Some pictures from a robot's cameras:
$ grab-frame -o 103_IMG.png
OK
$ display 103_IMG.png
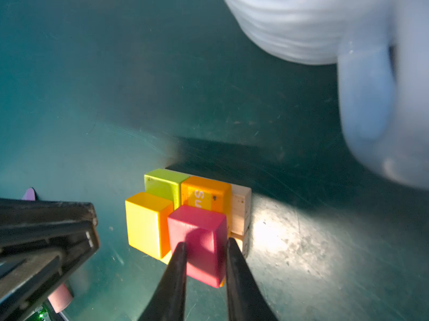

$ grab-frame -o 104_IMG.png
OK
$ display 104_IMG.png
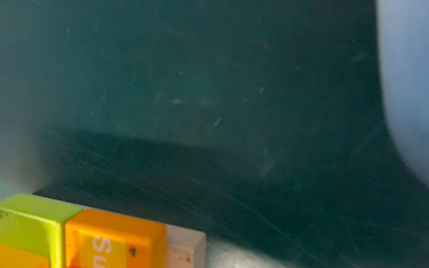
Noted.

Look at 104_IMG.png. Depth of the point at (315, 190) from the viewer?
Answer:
Roughly 114 mm
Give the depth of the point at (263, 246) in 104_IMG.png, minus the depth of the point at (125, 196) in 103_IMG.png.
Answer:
-64 mm
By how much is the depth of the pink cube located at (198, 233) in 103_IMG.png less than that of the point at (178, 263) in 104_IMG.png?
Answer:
21 mm
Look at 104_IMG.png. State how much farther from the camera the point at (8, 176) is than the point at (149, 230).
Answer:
Roughly 36 mm
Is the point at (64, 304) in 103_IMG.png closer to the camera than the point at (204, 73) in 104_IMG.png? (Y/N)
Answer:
N
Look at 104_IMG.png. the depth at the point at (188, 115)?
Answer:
Roughly 119 mm
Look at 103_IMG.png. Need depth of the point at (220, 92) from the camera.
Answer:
Roughly 115 mm
